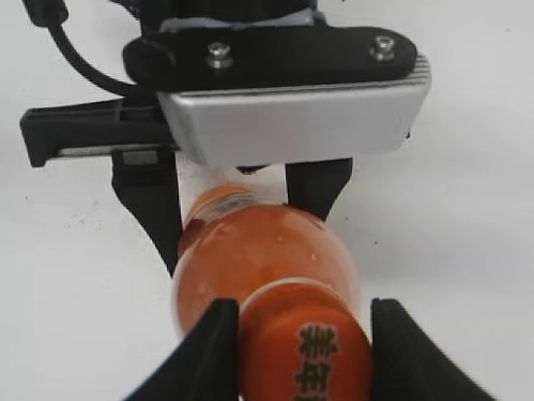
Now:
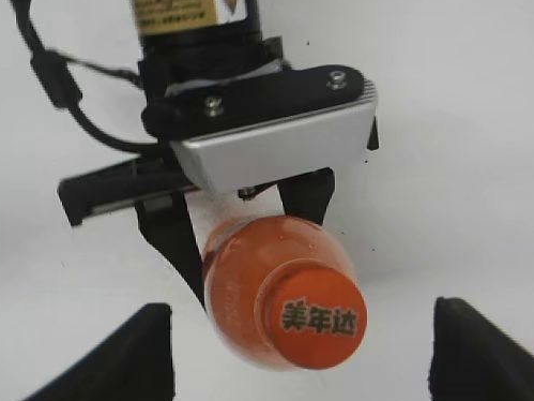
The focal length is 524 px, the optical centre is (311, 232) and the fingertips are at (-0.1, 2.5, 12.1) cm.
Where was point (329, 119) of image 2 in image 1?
[365, 97]
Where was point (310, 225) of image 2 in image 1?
[315, 224]
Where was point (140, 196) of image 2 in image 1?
[120, 146]
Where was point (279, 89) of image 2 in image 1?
[307, 48]
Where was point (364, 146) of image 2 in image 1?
[403, 136]
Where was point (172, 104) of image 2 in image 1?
[166, 44]
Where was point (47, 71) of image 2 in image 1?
out of view
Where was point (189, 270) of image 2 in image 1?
[164, 243]
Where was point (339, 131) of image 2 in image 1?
[376, 114]
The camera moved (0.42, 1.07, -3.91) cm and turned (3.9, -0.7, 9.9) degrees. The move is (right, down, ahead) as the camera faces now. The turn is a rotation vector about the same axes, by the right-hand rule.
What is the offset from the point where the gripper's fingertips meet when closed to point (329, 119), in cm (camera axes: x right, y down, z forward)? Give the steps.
Match in image 1: (365, 97)
Lens distortion: small
Without the rotation = (365, 97) rotated by (-3.9, 0.7, -9.9) degrees = (350, 126)
Shift in x = 350 - 329 = 21 px
Pixels from centre = 350 - 311 = 39 px
Depth = (focal length × move right - pixels from centre × move ahead) / shift = (524 × 0.42 - 39 × (-3.91)) / 21 = (220.08 - (-152.49)) / 21 = 372.57 / 21 = 17.7 cm
Right of the camera = (x - centre x) × depth / focal length = (329 - 311) × 17.7 / 524 = 0.6 cm
Down from the camera = (y - centre y) × depth / focal length = (119 - 232) × 17.7 / 524 = -3.8 cm
Offset = (right, down, depth) - fingertips = (0.6, -3.8, 17.7) - (-0.1, 2.5, 12.1) = (0.7, -6.3, 5.6) cm
Would closing now pinch that exact spot? no
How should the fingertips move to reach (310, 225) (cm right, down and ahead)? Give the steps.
Match in image 1: (315, 224)
Lens distortion: small
Without the rotation = (315, 224) rotated by (-3.9, 0.7, -9.9) degrees = (323, 258)
Shift in y = 258 - 225 = 33 px
Pixels from centre = 258 - 232 = 26 px
Depth = (focal length × move down - pixels from centre × move ahead) / shift = (524 × 1.07 - 26 × (-3.91)) / 33 = (560.68 - (-101.66)) / 33 = 662.34 / 33 = 20.1 cm
Right of the camera = (x - centre x) × depth / focal length = (310 - 311) × 20.1 / 524 = 0.0 cm
Down from the camera = (y - centre y) × depth / focal length = (225 - 232) × 20.1 / 524 = -0.3 cm
Offset = (right, down, depth) - fingertips = (0.0, -0.3, 20.1) - (-0.1, 2.5, 12.1) = (0.1, -2.8, 8.0) cm
Would closing now pinch that exact spot? no
